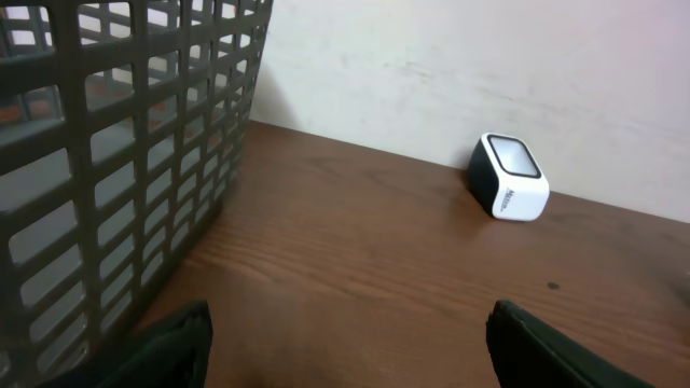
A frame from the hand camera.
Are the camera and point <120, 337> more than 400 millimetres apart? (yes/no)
no

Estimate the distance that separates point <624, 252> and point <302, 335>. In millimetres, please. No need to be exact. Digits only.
509

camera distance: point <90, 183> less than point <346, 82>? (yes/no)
yes

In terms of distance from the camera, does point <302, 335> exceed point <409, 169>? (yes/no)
no

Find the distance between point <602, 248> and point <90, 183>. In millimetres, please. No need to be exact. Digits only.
612

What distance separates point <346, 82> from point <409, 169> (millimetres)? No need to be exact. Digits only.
177

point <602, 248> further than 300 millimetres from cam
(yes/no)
yes

